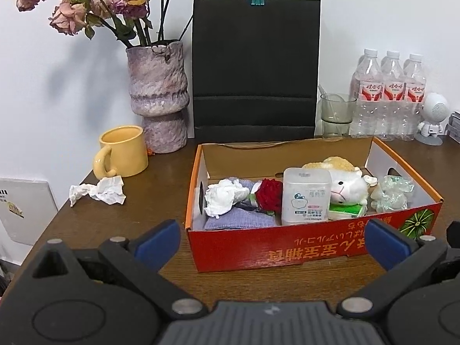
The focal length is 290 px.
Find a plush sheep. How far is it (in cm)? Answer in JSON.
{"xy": [342, 185], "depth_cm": 39.0}
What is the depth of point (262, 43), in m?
0.545
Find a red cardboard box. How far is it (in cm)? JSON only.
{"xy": [313, 249], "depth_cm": 33.0}
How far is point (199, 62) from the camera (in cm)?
54.8
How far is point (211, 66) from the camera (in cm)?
55.4
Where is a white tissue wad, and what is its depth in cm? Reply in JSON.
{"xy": [222, 199], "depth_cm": 41.1}
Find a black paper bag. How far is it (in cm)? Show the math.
Location: (255, 69)
Endpoints: (192, 69), (318, 71)
Size in pixels = √((318 - 192)² + (71 - 69)²) = 126 px
Actual size ≈ 25.3 cm
Depth = focal length × actual size / size in pixels = 290 × 25.3 / 126 = 58.2 cm
